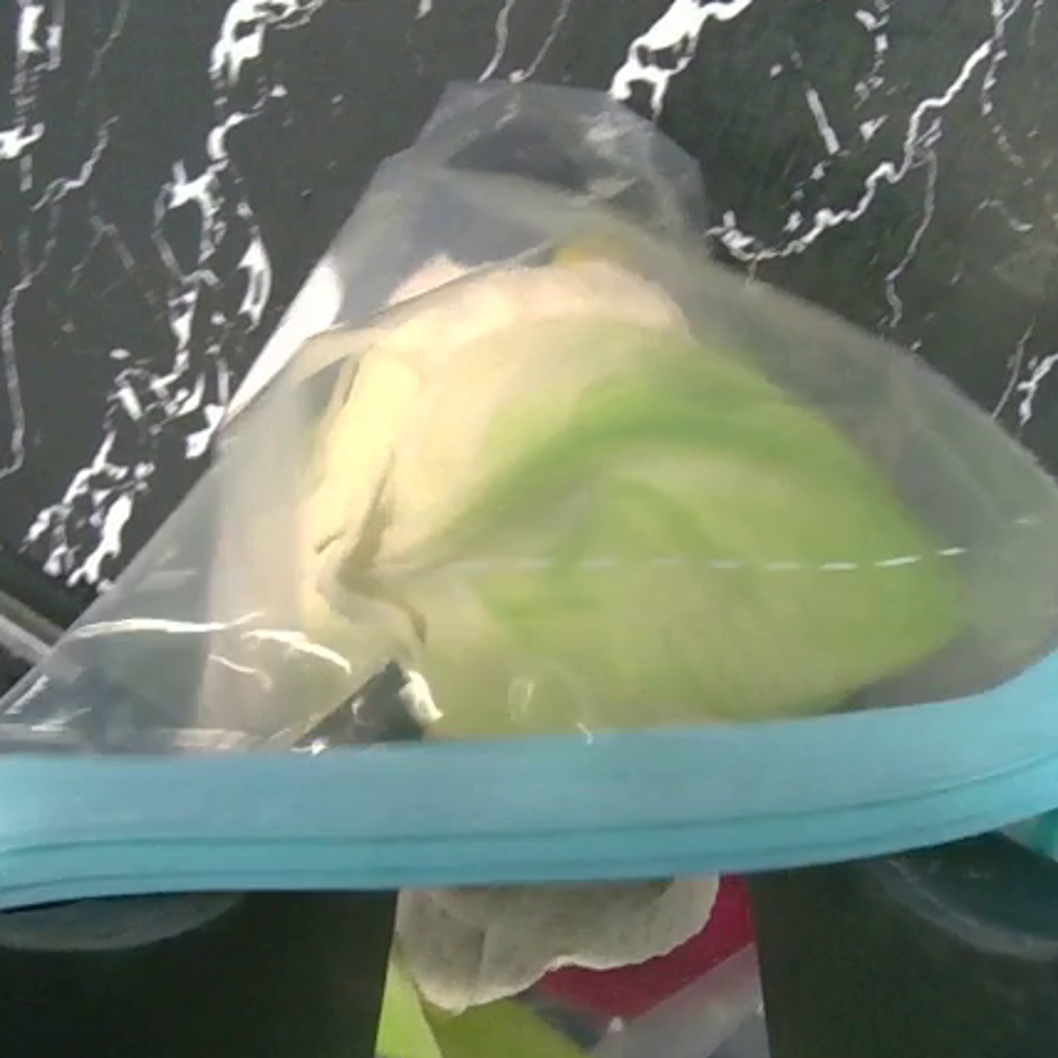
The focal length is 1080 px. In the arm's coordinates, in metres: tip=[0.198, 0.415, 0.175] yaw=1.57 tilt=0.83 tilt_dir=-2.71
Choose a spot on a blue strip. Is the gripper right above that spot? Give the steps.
Blue strip: at (529, 796)
Spot straight below the gripper: (817, 550)
Offset right in the image ≈ 0.022 m (measured in the arm's xy plane; from this camera angle, the point appears left of the landing spot)
Offset up in the image ≈ 0.009 m (measured in the arm's xy plane; from this camera angle, the point appears below the landing spot)
Image right, in the arm's axes = (cos(yaw), sin(yaw)) = (cos(1.57), sin(1.57)) = (0.001, 1.000)
Image up, in the arm's axes = (-sin(yaw), cos(yaw)) = (-1.000, 0.001)
Move = offset right * image right + offset up * image up = 0.022 * (0.001, 1.000) + 0.009 * (-1.000, 0.001) = (-0.009, 0.022) m
Target = tip + move = (0.198, 0.415) + (-0.009, 0.022) = (0.189, 0.437) m
Distance to move = sqrt((-0.009)^2 + 0.022^2) = 0.024 m
Lined up (within 0.02 m)? 0.024 >= 0.02, so no
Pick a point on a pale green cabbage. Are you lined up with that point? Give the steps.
Pale green cabbage: at (630, 533)
Spot straight below the gripper: (817, 550)
Offset right in the image ≈ 0.021 m (measured in the arm's xy plane; from this camera angle, the point appears left of the landing spot)
Offset up in the image ≈ 0.027 m
Image right, in the arm's axes = (cos(yaw), sin(yaw)) = (cos(1.57), sin(1.57)) = (0.001, 1.000)
Image up, in the arm's axes = (-sin(yaw), cos(yaw)) = (-1.000, 0.001)
Move = offset right * image right + offset up * image up = 0.021 * (0.001, 1.000) + 0.027 * (-1.000, 0.001) = (-0.027, 0.021) m
Target = tip + move = (0.198, 0.415) + (-0.027, 0.021) = (0.171, 0.436) m
Distance to move = sqrt((-0.027)^2 + 0.021^2) = 0.034 m
Lined up (within 0.02 m)? 0.034 >= 0.02, so no
